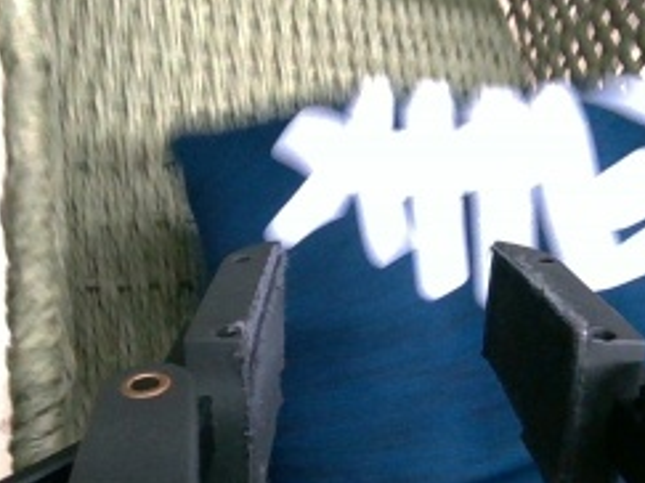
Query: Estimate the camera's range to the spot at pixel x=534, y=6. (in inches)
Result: 12.9
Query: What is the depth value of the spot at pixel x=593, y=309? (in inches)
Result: 3.1
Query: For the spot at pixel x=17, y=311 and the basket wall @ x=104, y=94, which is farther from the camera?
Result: basket wall @ x=104, y=94
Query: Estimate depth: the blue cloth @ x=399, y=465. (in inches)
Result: 5.8
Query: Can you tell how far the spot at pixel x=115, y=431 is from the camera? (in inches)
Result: 2.4
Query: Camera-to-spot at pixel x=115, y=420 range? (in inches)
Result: 2.5
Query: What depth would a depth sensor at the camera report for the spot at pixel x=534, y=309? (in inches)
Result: 3.4
